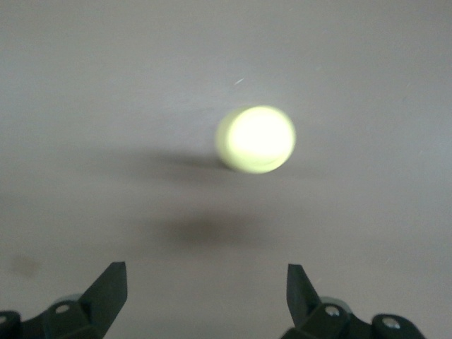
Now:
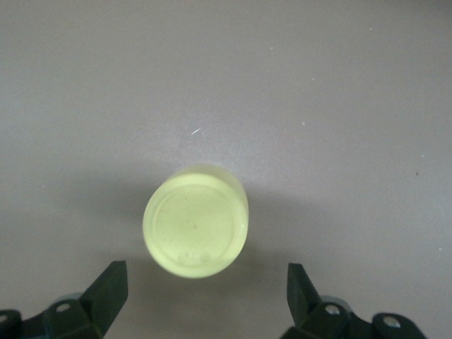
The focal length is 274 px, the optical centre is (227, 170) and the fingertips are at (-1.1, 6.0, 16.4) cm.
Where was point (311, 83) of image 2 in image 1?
[323, 35]
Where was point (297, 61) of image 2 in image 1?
[311, 17]
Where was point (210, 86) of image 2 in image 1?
[247, 44]
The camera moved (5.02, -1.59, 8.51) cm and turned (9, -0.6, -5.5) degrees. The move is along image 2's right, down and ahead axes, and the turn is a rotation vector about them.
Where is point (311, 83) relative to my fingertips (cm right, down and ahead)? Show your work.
Same point in image 1: (323, 35)
Lens distortion: small, but there's too little parallax to triangulate reliably
Estimated depth ≈ 23.5 cm
Right of the camera = (x - centre x) · depth / focal length = (311 - 227) · 23.5 / 274 = 7.2 cm
Down from the camera = (y - centre y) · depth / focal length = (83 - 170) · 23.5 / 274 = -7.5 cm
Offset = (right, down, depth) - fingertips = (7.2, -7.5, 23.5) - (-1.1, 6.0, 16.4) = (8.3, -13.5, 7.1) cm
Would closing now pinch that exact spot? no
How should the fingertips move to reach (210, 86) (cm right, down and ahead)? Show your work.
Same point in image 1: (247, 44)
Lens distortion: small
With the camera's turn undone = (247, 44) rotated by (-9, 0.6, 5.5) degrees = (258, 95)
Parallax in x = 258 - 210 = 48 px
Pixels from centre = 258 - 227 = 31 px
Depth = (focal length · move right - pixels from centre · move ahead) / parallax = (274 · 5.02 - 31 · 8.51) / 48 = (1375.48 - 263.81) / 48 = 1111.67 / 48 = 23.2 cm
Right of the camera = (x - centre x) · depth / focal length = (210 - 227) · 23.2 / 274 = -1.4 cm
Down from the camera = (y - centre y) · depth / focal length = (86 - 170) · 23.2 / 274 = -7.1 cm
Offset = (right, down, depth) - fingertips = (-1.4, -7.1, 23.2) - (-1.1, 6.0, 16.4) = (-0.3, -13.1, 6.8) cm
Would closing now pinch that exact spot? no
